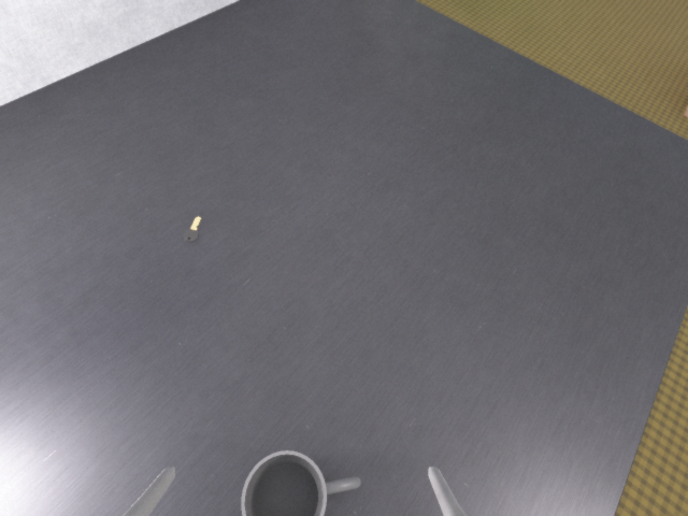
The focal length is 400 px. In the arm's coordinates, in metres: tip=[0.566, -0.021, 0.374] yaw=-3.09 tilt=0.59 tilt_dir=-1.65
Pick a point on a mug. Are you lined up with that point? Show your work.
Mug: pixel (289, 487)
Where the gripper would land: (296, 491)
Gap right in the picture ~ -0.008 m
Gap up in the picture ~ 0.003 m
Picture right, in the arm's axes = (cos(yaw), sin(yaw)) = (cos(-3.09), sin(-3.09)) = (-0.999, -0.052)
Picture up, in the arm's axes = (-sin(yaw), cos(yaw)) = (0.052, -0.999)
Move = gap right * picture right + gap up * picture up = -0.008 * (-0.999, -0.052) + 0.003 * (0.052, -0.999) = (0.008, -0.003) m
Goal = tip + move = (0.566, -0.021) + (0.008, -0.003) = (0.574, -0.024) m
Length of the move = sqrt(0.008**2 + (-0.003)**2) = 0.009 m
Lined up (within 0.02 m)? 0.009 < 0.02, so yes
